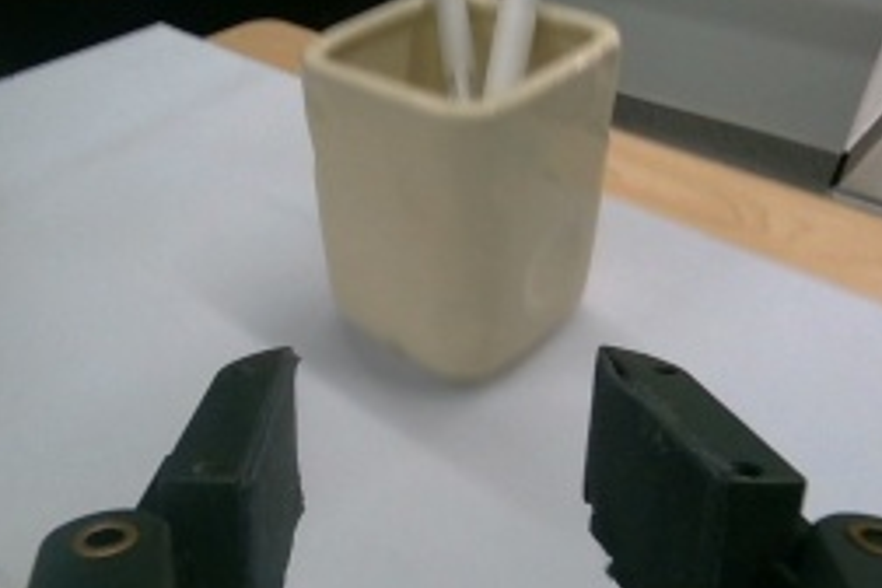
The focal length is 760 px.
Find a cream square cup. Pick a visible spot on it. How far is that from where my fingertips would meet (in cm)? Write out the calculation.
Where the fingertips would meet: pixel (436, 410), depth ≈ 11.2 cm
Cream square cup: pixel (460, 183), depth ≈ 21.2 cm
Ahead = object depth - fingertip depth = 21.2 - 11.2 = 10.0 cm
Right of the fingertips ≈ 1.5 cm
Down from the fingertips ≈ -5.7 cm
Distance = sqrt(ahead^2 + right^2 + down^2) = sqrt(10.0^2 + 1.5^2 + (-5.7)^2) = 11.6 cm
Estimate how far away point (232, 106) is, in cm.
46.6
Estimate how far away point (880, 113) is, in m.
1.535
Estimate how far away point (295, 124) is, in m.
0.443
